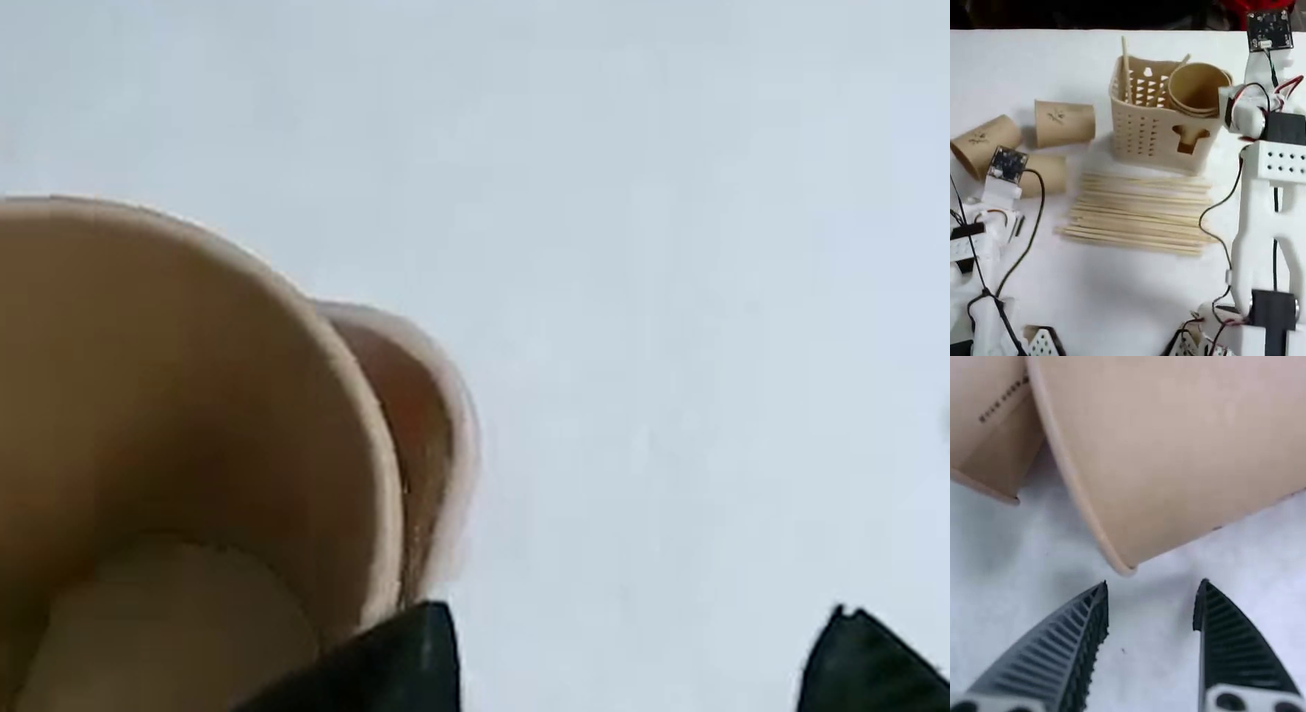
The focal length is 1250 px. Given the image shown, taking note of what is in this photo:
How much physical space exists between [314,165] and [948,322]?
173 mm

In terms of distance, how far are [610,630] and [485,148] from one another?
5.25 inches

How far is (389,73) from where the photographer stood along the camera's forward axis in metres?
0.346

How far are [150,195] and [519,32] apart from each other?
0.111m

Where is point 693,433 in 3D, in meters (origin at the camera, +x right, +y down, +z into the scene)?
(0.055, 0.020, 0.313)

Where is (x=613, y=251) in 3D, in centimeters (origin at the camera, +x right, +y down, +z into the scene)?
(3.7, -2.8, 33.1)

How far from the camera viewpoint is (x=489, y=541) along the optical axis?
0.972 feet

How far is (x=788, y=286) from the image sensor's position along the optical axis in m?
0.332

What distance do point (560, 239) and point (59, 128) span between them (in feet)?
0.432

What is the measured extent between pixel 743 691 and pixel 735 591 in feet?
0.078

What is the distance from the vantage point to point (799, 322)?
0.328 meters

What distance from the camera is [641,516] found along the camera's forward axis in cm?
30.2

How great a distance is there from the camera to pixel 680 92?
35.3cm

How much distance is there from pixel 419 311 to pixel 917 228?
0.459 ft

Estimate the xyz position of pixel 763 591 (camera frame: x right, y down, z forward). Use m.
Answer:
(0.070, 0.057, 0.298)

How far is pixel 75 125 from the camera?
33.1cm

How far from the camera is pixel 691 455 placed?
310 mm

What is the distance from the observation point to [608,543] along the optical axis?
0.980 ft
